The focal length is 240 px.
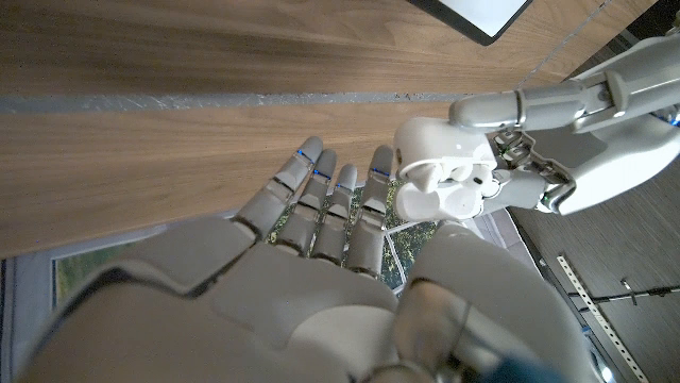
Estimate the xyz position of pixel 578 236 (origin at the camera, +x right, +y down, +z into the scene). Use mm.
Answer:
(1542, 224, 1555)

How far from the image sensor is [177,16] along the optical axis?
0.630 feet

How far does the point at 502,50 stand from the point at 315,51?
0.360 meters

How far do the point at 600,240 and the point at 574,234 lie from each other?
4.97 inches

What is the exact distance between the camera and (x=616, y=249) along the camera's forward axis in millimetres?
1409

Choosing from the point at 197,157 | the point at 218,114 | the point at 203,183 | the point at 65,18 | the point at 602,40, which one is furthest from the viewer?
the point at 602,40

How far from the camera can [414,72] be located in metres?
0.372

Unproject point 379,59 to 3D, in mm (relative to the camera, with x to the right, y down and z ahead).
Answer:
(48, -175, 318)

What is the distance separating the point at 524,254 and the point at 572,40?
0.636 meters

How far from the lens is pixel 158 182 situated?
0.333 meters

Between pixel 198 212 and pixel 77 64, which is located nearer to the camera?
pixel 77 64

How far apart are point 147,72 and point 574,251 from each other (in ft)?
7.391

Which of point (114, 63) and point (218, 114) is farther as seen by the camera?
point (218, 114)

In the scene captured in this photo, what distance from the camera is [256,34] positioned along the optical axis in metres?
0.228

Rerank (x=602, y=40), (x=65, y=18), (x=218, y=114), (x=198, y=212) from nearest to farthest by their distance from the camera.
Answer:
(x=65, y=18) < (x=218, y=114) < (x=198, y=212) < (x=602, y=40)

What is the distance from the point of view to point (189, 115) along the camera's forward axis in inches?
10.57

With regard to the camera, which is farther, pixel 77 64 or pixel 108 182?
pixel 108 182

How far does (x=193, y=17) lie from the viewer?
0.197 m

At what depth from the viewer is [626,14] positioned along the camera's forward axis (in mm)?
507

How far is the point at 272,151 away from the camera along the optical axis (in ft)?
1.252

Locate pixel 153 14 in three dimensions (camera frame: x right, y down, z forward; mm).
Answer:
(-149, -134, 185)

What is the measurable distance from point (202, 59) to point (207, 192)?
225 mm

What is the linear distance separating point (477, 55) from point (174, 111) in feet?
1.504
